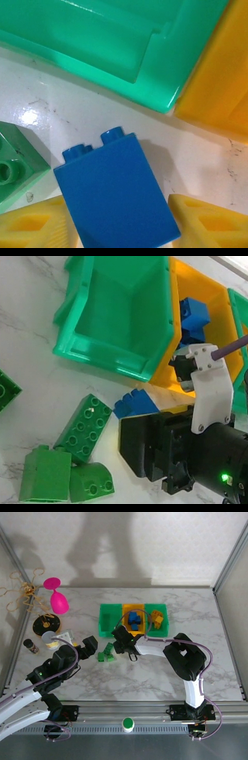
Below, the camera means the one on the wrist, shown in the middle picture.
What is the remaining forward travel for the fingers to reach the blue brick at (136,404)?
a) 19 centimetres b) 9 centimetres c) 83 centimetres d) 40 centimetres
a)
What is the lateral distance, with direction, from the gripper tips to the blue brick at (136,404)?
1 centimetre right
